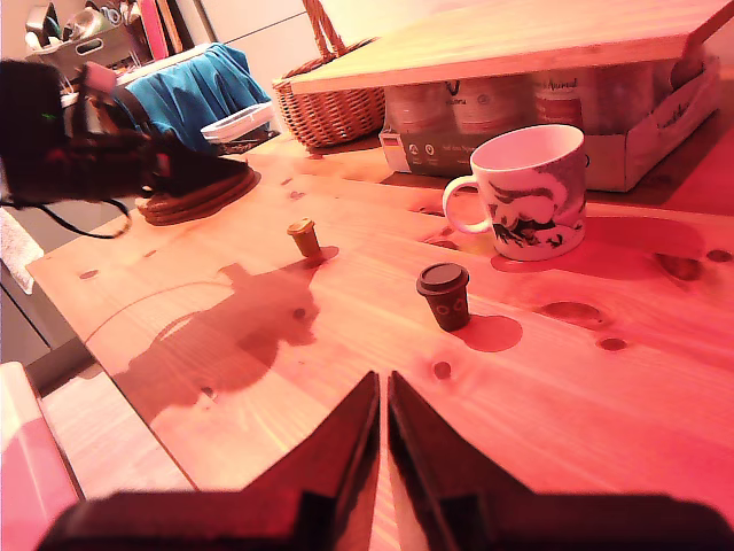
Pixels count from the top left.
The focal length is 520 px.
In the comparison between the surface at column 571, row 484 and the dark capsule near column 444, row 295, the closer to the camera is the surface at column 571, row 484.
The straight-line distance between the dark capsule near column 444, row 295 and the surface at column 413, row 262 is twelve centimetres.
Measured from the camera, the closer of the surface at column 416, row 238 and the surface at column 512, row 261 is the surface at column 512, row 261.
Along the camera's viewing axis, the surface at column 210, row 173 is fifty-two centimetres out.
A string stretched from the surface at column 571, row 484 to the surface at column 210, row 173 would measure forty-two centimetres.
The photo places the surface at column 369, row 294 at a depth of forty-five centimetres.
